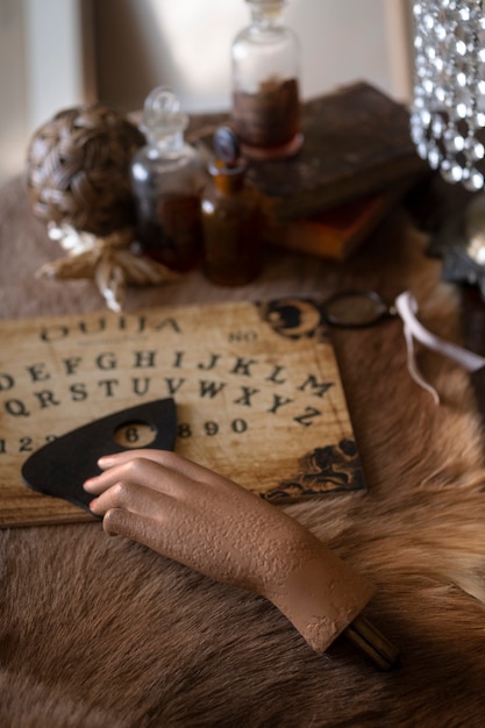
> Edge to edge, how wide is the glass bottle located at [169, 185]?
~51mm.
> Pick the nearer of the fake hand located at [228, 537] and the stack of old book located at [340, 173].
The fake hand.
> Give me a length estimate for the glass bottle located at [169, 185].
~132mm.
